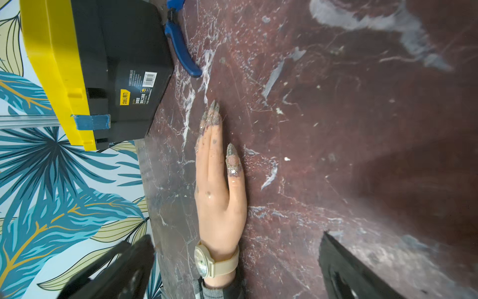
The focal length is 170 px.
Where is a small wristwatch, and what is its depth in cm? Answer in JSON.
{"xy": [211, 268], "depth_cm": 18.7}
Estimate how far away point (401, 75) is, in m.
0.089
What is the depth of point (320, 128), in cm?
12.5
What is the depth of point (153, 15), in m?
0.315
